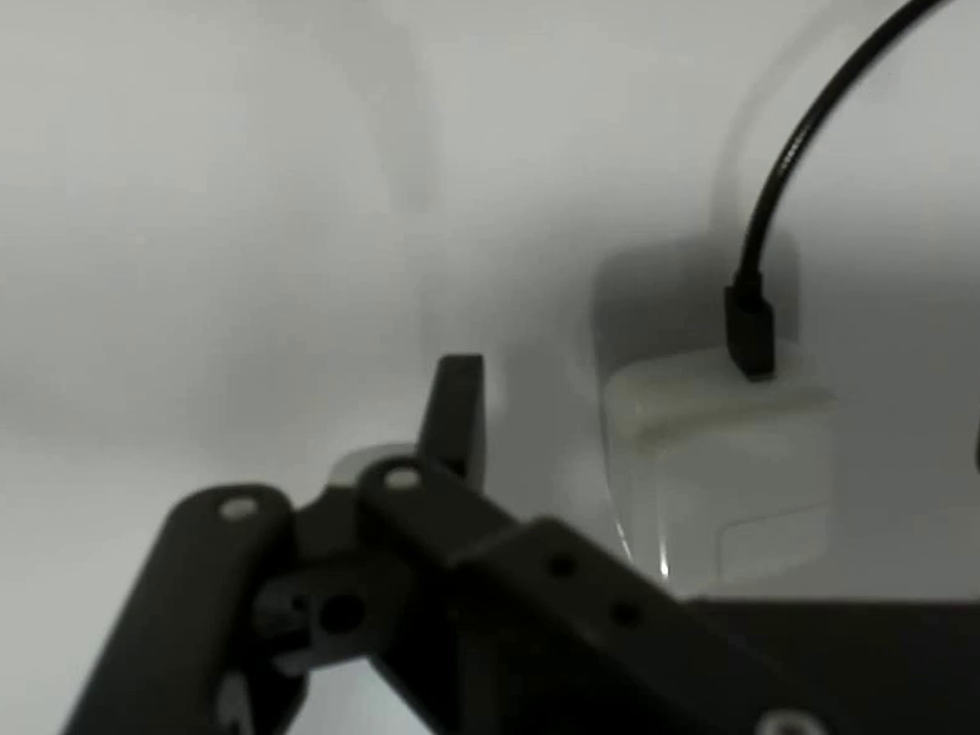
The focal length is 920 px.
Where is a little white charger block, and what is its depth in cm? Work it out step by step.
Pixel: (721, 438)
Edges: (707, 349), (743, 581)
Size in pixels = sqrt((743 - 707)**2 + (581 - 349)**2) = 235 px
True size ~ 4.9 cm
Distance from the camera = focal length * true size / size in pixels = 920 * 4.9 / 235 = 19.2 cm
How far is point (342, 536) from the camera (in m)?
0.112
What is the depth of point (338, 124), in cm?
17.2
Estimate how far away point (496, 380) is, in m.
0.199
